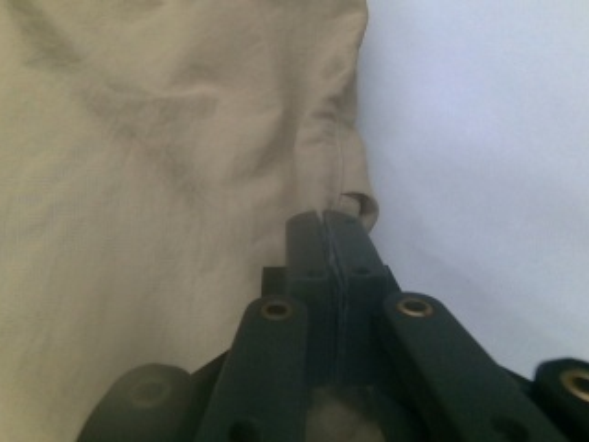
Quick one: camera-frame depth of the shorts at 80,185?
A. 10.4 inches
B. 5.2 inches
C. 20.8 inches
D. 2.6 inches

B.

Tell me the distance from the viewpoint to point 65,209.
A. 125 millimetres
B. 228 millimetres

A.

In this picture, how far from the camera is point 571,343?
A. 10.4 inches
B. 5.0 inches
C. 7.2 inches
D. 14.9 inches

B.

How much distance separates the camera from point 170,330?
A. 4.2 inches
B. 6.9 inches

A.

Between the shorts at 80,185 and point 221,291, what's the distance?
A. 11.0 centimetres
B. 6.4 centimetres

B.

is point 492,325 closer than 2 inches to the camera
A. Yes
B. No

B.

